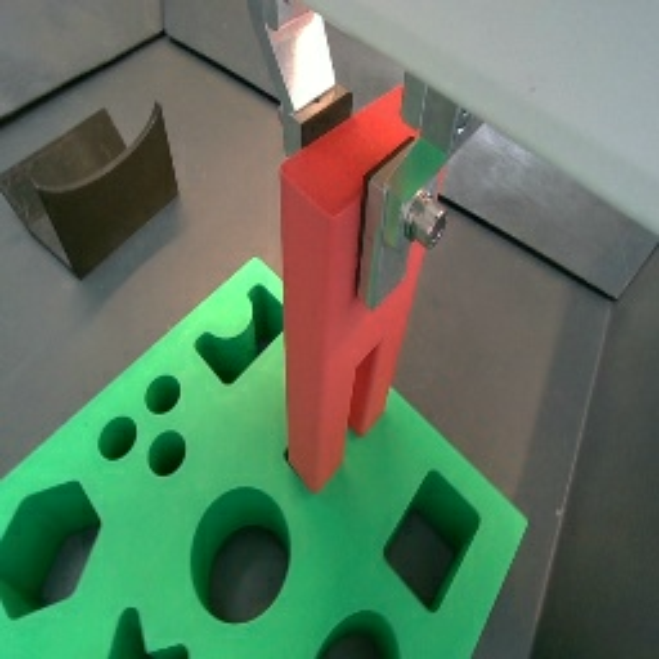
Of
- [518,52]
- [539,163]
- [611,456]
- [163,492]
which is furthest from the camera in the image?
[539,163]

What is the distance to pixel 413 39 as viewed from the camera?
76 millimetres

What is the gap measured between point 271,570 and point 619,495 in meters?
0.219

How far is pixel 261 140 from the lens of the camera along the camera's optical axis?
47.5 centimetres

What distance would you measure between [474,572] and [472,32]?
205 millimetres

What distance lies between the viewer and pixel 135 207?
384 mm

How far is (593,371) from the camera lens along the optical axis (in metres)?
0.340

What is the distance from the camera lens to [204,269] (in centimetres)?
37.5

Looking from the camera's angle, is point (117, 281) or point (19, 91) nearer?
point (117, 281)

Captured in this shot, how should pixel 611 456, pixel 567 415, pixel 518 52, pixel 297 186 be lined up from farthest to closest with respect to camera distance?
pixel 567 415, pixel 611 456, pixel 297 186, pixel 518 52

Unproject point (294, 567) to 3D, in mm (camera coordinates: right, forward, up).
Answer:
(-14, 210, -92)

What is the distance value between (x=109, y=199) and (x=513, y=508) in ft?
1.196

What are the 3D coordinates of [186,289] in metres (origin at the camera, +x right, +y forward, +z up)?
(-0.122, 0.362, 0.029)

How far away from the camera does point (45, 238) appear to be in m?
0.374

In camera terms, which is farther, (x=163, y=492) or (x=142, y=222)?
(x=142, y=222)

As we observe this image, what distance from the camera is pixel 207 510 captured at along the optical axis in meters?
0.223

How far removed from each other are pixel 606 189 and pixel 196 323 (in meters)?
0.255

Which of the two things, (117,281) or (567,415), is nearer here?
(567,415)

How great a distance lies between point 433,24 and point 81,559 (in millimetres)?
288

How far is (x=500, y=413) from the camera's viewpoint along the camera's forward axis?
31.7cm

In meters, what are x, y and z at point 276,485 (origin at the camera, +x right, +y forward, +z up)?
(-0.026, 0.231, -0.066)

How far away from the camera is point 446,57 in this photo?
72 millimetres

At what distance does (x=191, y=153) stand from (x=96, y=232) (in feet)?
0.466
